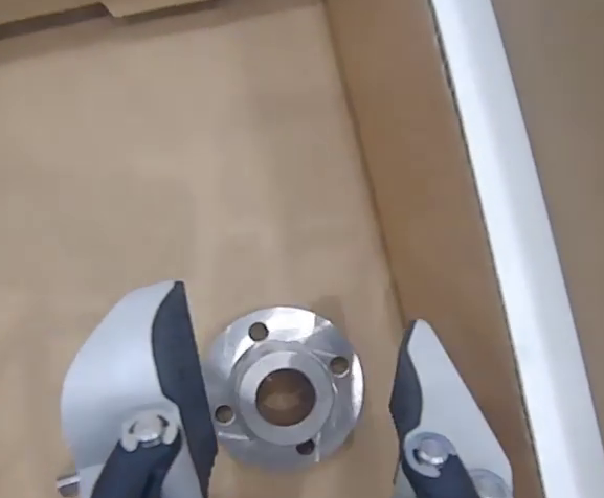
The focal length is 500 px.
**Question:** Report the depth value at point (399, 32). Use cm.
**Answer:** 13.9 cm or so.

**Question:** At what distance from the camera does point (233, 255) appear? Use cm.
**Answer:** Its depth is about 16.7 cm.

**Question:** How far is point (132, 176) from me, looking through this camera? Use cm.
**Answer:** It's 16.5 cm away.

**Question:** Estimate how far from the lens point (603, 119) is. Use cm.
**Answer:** The camera is 16.3 cm from point (603, 119).

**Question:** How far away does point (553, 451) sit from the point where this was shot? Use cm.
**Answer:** 18.2 cm from the camera.

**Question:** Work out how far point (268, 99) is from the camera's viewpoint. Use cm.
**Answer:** 17.3 cm.

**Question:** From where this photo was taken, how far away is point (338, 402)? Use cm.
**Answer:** 15.3 cm or so.

